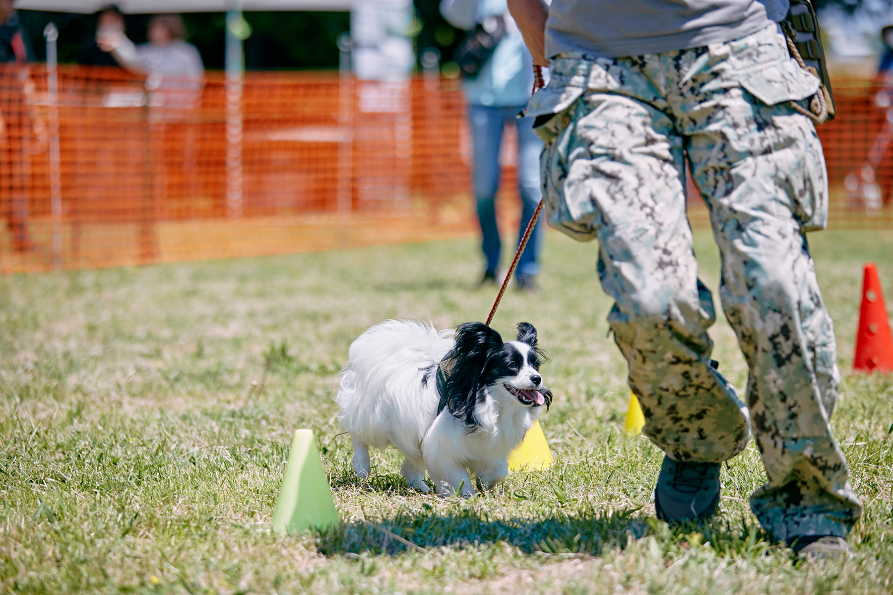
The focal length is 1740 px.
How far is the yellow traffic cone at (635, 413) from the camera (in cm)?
672.3
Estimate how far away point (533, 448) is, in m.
5.980
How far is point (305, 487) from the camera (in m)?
4.801
